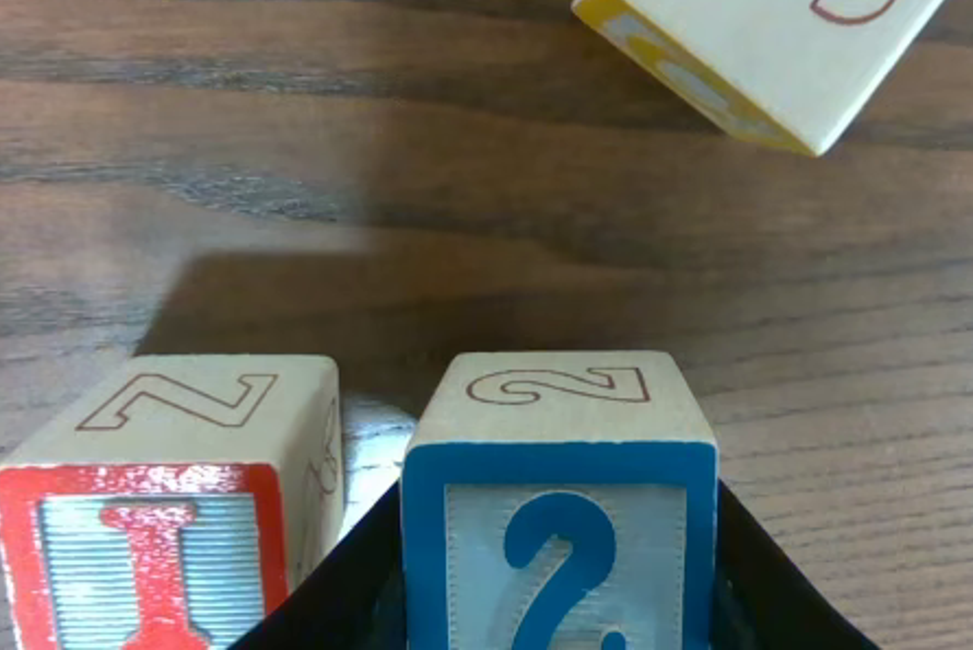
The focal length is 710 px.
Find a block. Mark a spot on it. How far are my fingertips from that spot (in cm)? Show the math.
Where the fingertips would meet: at (546, 508), depth ≈ 9.5 cm
Block: at (558, 476), depth ≈ 7.1 cm
Forward = object depth − fingertip depth = 7.1 − 9.5 = -2.4 cm
Right of the fingertips ≈ 0.2 cm
Down from the fingertips ≈ -1.2 cm
Distance = √(forward² + right² + down²) = √((-2.4)² + 0.2² + (-1.2)²) = 2.7 cm
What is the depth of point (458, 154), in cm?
9.8
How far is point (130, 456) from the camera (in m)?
0.07
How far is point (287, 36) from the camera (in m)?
0.09
